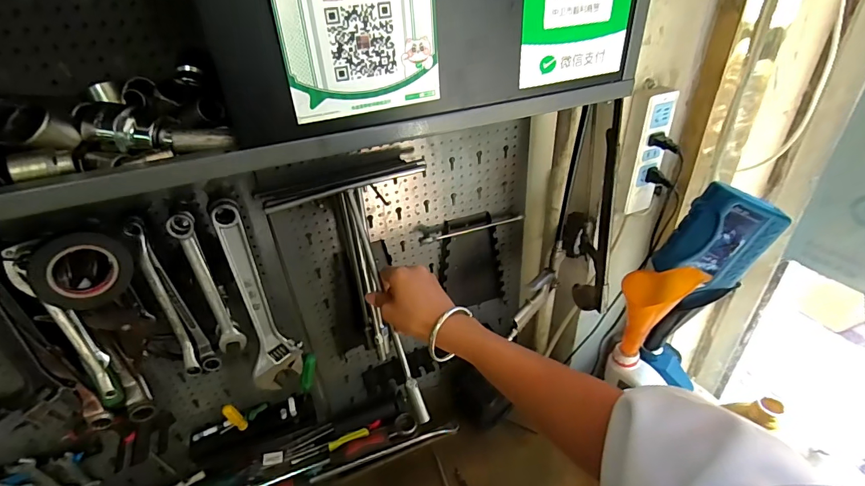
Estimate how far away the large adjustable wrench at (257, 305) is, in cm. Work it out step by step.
Opposite edges: (227, 198), (278, 389)
Actual size across the line of sight ≈ 25.6 cm
Size in pixels = sqrt((278 - 227)^2 + (389 - 198)^2) = 198 px
Focal length ≈ 430 px
Distance from the camera = focal length * actual size / size in pixels = 430 * 25.6 / 198 = 55.6 cm
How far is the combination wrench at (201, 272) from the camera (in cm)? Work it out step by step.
Opposite edges: (179, 212), (240, 350)
Actual size across the line of sight ≈ 18.2 cm
Size in pixels = sqrt((240 - 179)^2 + (350 - 212)^2) = 151 px
Distance from the camera = focal length * actual size / size in pixels = 430 * 18.2 / 151 = 51.8 cm
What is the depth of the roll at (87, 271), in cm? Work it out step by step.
Opposite edges: (26, 270), (134, 270)
Actual size across the line of sight ≈ 10.5 cm
Size in pixels = 134 - 26 = 108 px
Distance from the camera = focal length * actual size / size in pixels = 430 * 10.5 / 108 = 41.8 cm
